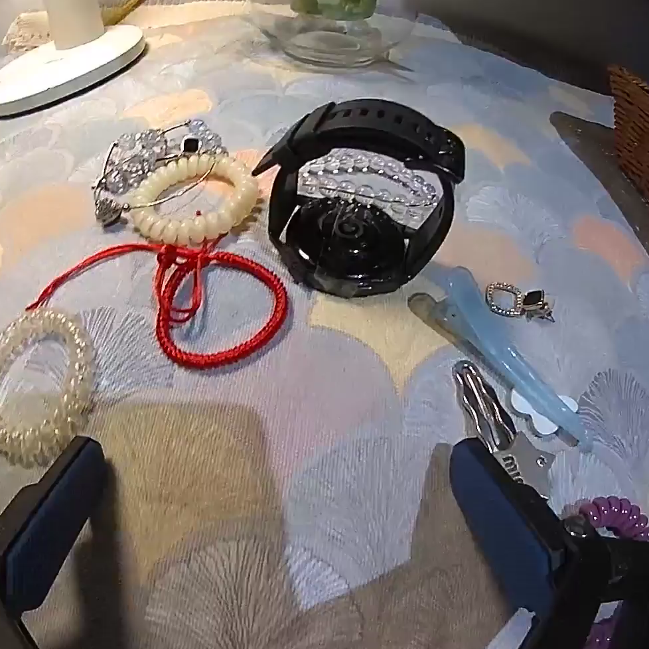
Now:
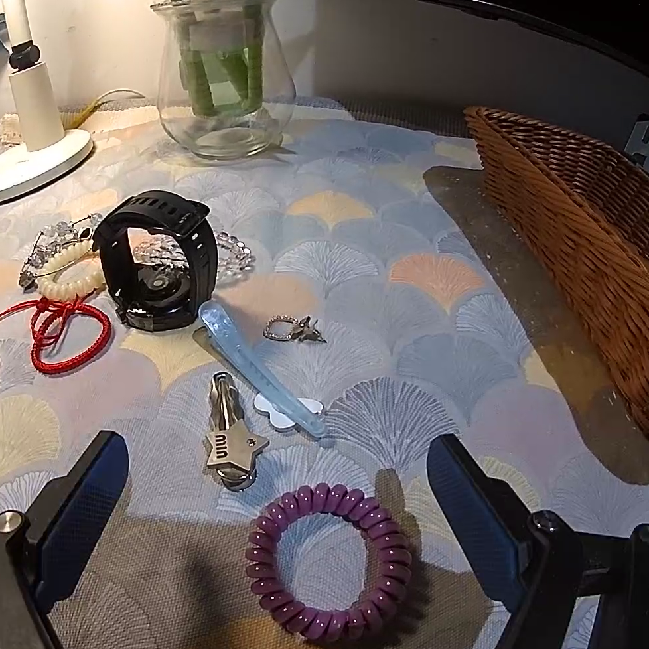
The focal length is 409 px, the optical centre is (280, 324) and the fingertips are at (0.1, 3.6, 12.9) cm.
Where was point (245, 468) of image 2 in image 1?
[542, 493]
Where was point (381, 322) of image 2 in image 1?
[591, 300]
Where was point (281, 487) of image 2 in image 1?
[554, 503]
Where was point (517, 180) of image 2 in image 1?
out of view
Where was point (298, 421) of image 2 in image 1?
[561, 424]
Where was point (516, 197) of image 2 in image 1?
out of view
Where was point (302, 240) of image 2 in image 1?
[481, 183]
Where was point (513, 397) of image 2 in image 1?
out of view
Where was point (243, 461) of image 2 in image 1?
[540, 486]
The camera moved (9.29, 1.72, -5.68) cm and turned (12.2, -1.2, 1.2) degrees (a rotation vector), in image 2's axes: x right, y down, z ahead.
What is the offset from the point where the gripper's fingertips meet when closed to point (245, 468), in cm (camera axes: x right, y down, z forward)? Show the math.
Match in image 1: (542, 493)
Lens distortion: too large to triangulate
Estimated depth ~ 13.5 cm
Right of the camera ~ -1.2 cm
Down from the camera ~ 5.0 cm
Offset = (right, down, depth) - fingertips = (-1.2, 5.0, 13.5) - (0.1, 3.6, 12.9) = (-1.3, 1.4, 0.6) cm
Would closing now pinch that exact spot? maybe
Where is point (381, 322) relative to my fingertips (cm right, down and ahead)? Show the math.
Match in image 1: (591, 300)
Lens distortion: too large to triangulate
Estimated depth ~ 19.9 cm
Right of the camera = (x - centre x) * depth / focal length = (381 - 280) * 19.9 / 409 = 4.9 cm
Down from the camera = (y - centre y) * depth / focal length = (322 - 324) * 19.9 / 409 = -0.1 cm
Offset = (right, down, depth) - fingertips = (4.9, -0.1, 19.9) - (0.1, 3.6, 12.9) = (4.8, -3.7, 7.0) cm
Would closing now pinch that exact spot? no
